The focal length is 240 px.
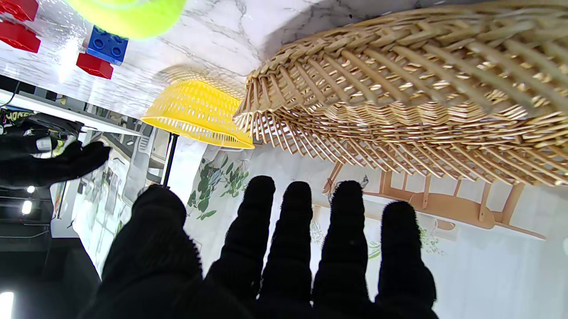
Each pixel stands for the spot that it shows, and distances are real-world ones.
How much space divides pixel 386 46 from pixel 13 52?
2.048 ft

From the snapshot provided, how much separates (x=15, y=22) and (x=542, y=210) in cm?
97.6

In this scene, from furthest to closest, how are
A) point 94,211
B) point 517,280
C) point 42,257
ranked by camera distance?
point 42,257
point 94,211
point 517,280

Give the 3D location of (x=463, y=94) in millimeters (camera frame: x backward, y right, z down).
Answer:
(-107, 82, -33)

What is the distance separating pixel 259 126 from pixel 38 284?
19.214 feet

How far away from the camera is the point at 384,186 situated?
66.7 cm

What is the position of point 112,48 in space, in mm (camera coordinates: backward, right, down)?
(-261, -181, -131)

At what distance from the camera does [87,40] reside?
30.3cm

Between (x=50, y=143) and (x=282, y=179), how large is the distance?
0.66 metres

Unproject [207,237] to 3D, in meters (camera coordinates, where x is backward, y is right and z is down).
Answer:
(-0.992, -0.293, 0.279)

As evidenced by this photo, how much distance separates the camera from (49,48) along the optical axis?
14.14 inches

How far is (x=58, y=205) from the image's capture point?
280.5 centimetres

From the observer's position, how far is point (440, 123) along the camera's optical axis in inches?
10.49

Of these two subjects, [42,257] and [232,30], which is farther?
[42,257]

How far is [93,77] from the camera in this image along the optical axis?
18.43 inches

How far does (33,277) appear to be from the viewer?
4.05 meters

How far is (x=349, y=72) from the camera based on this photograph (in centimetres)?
14.1

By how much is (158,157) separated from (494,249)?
1635 millimetres

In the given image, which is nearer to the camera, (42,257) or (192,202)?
(192,202)

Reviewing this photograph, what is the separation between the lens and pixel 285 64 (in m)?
0.18

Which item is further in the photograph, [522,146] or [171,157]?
[171,157]

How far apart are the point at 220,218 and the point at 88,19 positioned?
910 mm

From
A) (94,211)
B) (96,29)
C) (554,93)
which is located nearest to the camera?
(554,93)
